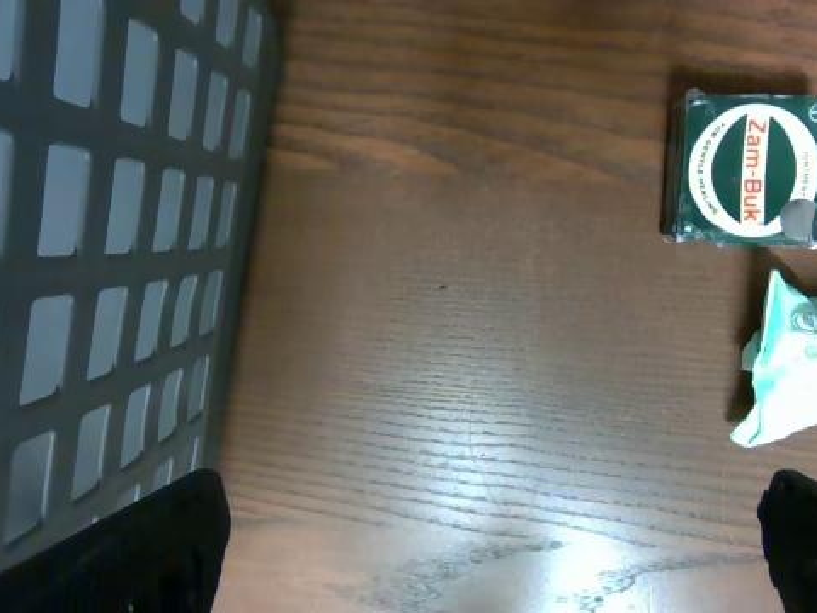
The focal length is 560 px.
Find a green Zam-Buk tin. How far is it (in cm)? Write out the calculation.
Position in the image: (748, 155)
Opposite edges: (743, 244), (752, 96)
Span in the image = sqrt((752 - 743)^2 + (244 - 96)^2) = 148 px
Physical span: about 6.2 cm
Distance = focal length * physical span / span in the image = 560 * 6.2 / 148 = 23.5 cm
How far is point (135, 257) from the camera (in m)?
0.18
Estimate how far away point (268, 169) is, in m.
0.27
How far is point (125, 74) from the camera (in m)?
0.15
